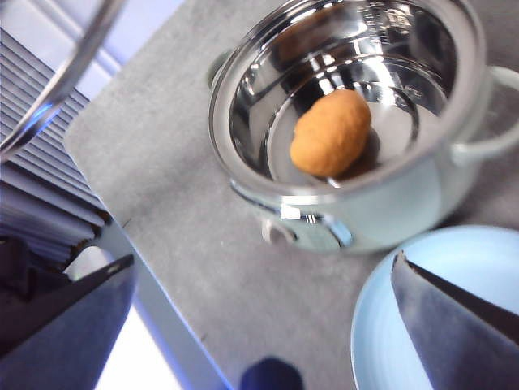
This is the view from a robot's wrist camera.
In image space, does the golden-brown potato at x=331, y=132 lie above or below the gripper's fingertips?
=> above
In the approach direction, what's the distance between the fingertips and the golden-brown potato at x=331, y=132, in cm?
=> 20.8 cm
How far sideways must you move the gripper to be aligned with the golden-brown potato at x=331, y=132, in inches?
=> right: 2.3 in
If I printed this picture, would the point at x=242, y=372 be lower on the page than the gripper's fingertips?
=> yes
